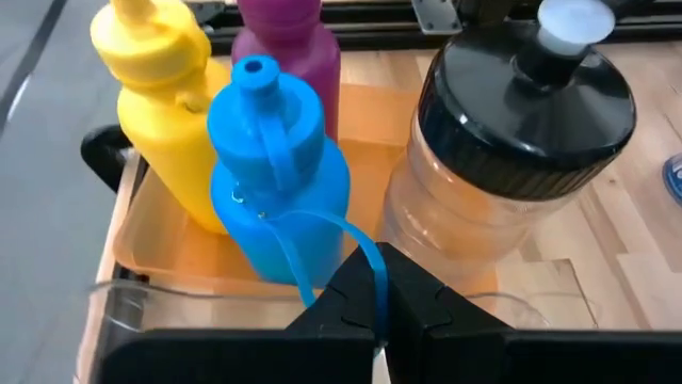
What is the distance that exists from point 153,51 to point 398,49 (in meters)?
0.334

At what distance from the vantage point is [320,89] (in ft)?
0.748

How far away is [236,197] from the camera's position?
0.542 feet

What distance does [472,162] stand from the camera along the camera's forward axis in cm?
10.9

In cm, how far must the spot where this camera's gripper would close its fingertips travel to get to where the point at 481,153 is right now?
4.5

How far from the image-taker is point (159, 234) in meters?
0.272

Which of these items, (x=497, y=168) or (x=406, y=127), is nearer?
(x=497, y=168)

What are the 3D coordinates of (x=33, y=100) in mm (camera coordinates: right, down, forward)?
(-1317, -401, 1448)

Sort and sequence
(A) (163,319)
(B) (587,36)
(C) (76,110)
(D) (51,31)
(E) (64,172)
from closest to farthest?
1. (B) (587,36)
2. (A) (163,319)
3. (E) (64,172)
4. (C) (76,110)
5. (D) (51,31)

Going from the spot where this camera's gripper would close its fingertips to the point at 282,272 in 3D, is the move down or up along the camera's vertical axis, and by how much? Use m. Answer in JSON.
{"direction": "down", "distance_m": 0.028}

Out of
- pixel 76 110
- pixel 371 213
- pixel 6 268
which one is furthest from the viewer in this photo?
pixel 76 110

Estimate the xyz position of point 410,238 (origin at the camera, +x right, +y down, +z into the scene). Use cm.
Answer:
(3.4, 2.2, 17.5)

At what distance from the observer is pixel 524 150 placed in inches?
3.87

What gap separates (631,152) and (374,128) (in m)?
0.278

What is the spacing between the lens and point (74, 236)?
1.166m

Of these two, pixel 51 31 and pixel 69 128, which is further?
pixel 51 31

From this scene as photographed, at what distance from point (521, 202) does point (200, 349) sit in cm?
10.9

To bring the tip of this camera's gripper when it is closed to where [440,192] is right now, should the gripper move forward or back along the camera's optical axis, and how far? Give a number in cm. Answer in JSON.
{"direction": "forward", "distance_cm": 2.2}

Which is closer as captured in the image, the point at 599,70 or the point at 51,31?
the point at 599,70

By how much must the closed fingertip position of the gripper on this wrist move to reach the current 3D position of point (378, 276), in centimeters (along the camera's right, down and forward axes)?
(-0.2, 0.1, -2.6)

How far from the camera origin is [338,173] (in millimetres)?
176

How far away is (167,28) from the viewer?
0.510ft

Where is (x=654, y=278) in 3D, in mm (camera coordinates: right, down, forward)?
(269, 72, 296)

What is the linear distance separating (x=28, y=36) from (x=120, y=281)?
2.082m

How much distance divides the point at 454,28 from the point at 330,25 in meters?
0.152

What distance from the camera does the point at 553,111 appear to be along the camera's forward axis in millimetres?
100

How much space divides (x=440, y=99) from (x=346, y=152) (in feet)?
0.797
